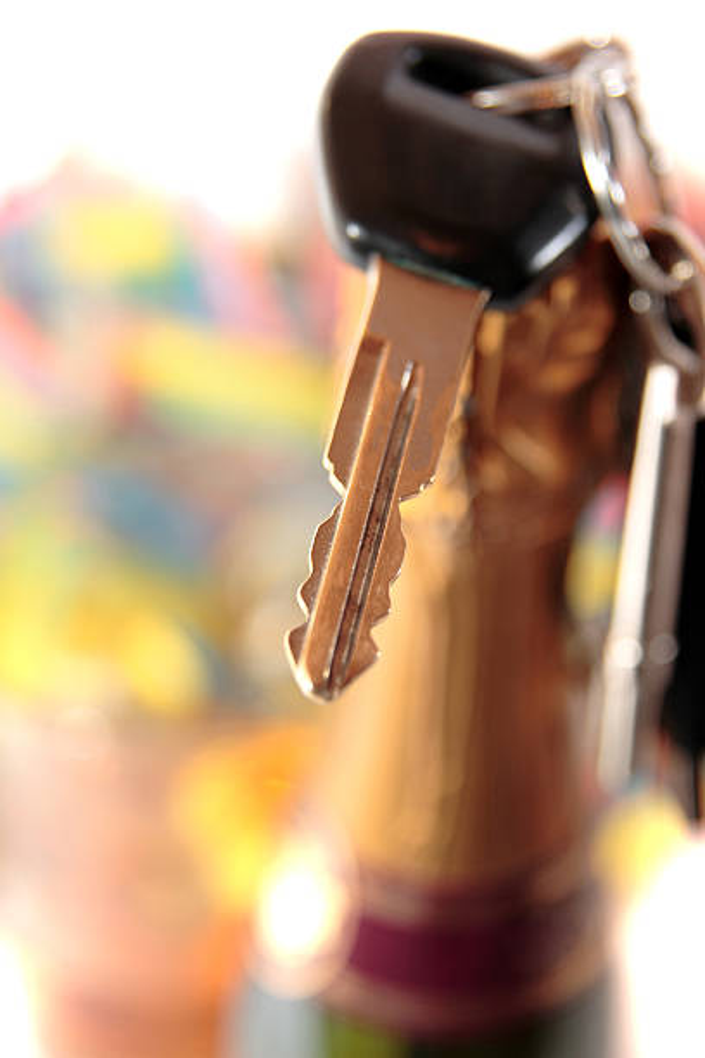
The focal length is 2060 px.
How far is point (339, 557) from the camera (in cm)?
20.2
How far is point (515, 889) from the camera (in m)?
0.321
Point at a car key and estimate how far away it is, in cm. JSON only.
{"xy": [429, 293], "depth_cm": 21.0}
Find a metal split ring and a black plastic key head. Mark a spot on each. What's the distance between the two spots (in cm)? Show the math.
Metal split ring: at (597, 151), depth ≈ 21.9 cm
Black plastic key head: at (450, 165), depth ≈ 21.0 cm
Offset across the image ≈ 1.6 cm
Depth offset = 21.9 − 21.0 = 0.9 cm
Straight-line distance = √(offset across the image² + depth offset²) = √(1.6² + 0.9²) = 1.8 cm
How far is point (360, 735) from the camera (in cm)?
31.4
